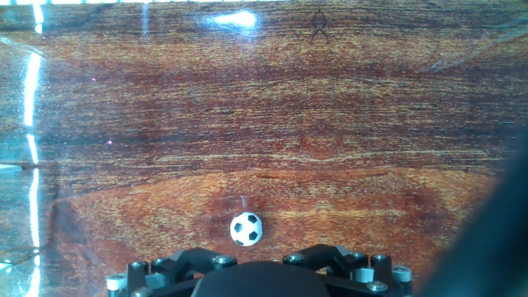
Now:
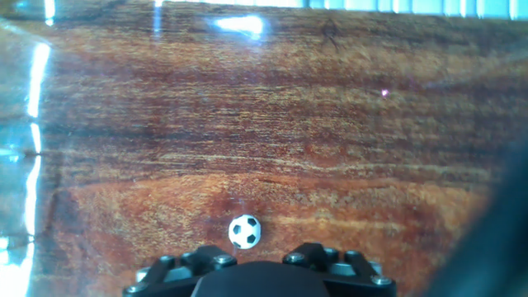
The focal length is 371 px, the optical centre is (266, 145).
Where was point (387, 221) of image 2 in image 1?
[387, 208]
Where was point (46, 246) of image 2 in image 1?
[51, 257]
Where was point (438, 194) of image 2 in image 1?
[437, 177]
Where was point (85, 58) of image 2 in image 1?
[75, 66]
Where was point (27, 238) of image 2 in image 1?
[32, 250]
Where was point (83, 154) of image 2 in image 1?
[80, 163]
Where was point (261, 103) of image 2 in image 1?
[254, 99]
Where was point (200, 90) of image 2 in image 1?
[192, 90]
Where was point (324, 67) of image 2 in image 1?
[316, 59]
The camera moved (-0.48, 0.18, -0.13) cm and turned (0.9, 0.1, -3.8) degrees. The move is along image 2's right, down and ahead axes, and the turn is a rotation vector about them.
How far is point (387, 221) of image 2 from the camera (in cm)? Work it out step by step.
Same point in image 1: (387, 208)
Lens distortion: small
With the camera's turn undone = (387, 208) rotated by (-0.9, -0.1, 3.8) degrees = (382, 222)
Shift in x = 382 - 387 = -5 px, too small to triangulate
Depth ≈ 42.9 cm
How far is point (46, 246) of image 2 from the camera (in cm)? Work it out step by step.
Same point in image 1: (51, 257)
Lens distortion: small
With the camera's turn undone = (51, 257) rotated by (-0.9, -0.1, 3.8) degrees = (42, 249)
Shift in x = 42 - 46 = -4 px, too small to triangulate
Depth ≈ 41.9 cm
